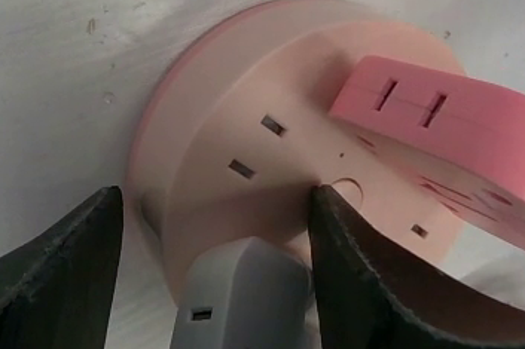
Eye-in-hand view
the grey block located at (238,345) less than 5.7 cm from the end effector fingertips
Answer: yes
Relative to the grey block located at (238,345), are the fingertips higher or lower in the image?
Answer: higher
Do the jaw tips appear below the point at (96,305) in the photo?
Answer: no
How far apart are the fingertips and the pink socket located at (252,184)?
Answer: approx. 1.5 cm
